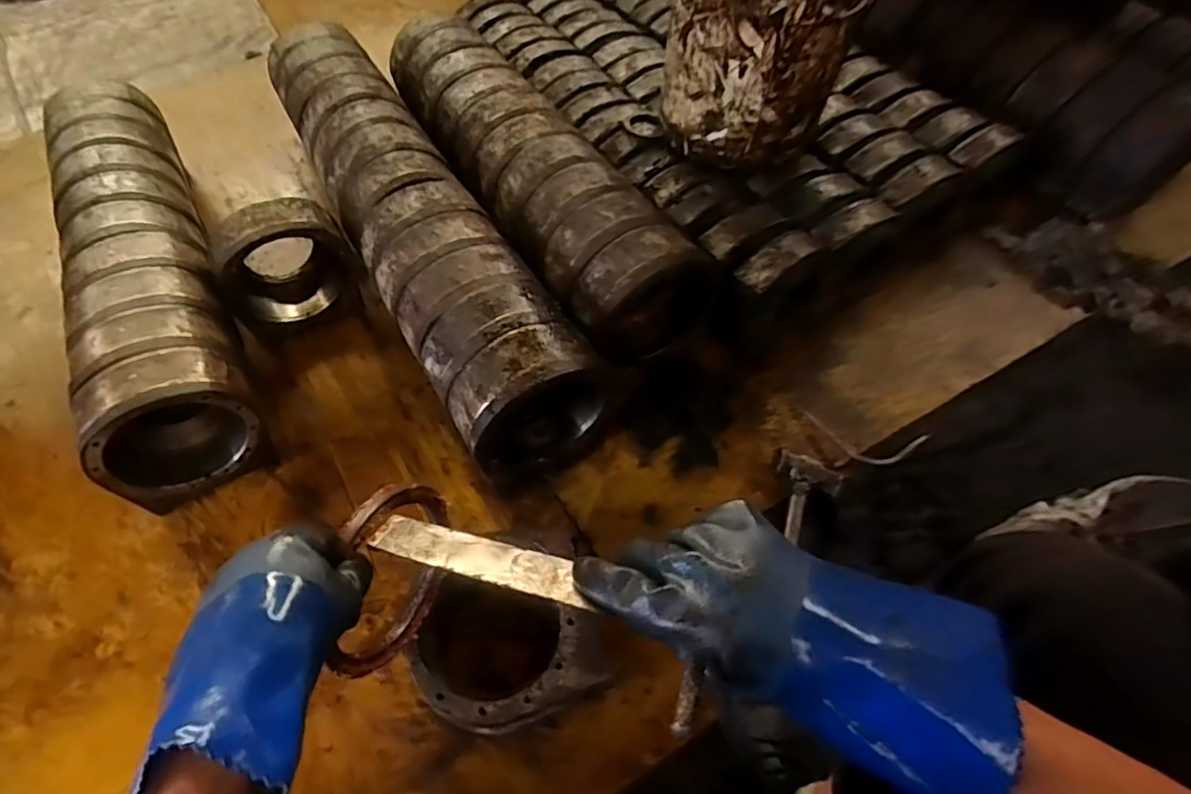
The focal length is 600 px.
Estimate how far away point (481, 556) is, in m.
0.41
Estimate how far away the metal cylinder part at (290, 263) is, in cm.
109.5
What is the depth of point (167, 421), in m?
0.84
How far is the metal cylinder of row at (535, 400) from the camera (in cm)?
90.3
